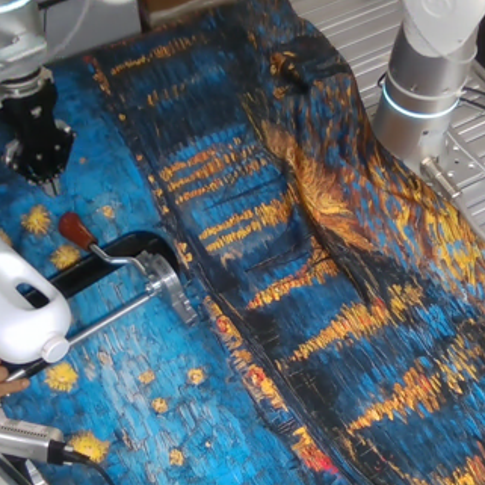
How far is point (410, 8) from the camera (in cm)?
95.5
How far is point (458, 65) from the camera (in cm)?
101.7
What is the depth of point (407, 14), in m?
0.971
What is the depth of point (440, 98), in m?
1.071
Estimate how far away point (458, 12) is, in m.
0.918
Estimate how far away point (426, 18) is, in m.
0.950
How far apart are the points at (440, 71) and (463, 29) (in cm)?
8.8
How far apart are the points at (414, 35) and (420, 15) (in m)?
0.040
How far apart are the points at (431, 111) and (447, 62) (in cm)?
10.1
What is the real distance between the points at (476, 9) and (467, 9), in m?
0.011
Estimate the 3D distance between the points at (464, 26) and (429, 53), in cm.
7.3
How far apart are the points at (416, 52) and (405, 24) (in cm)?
4.1
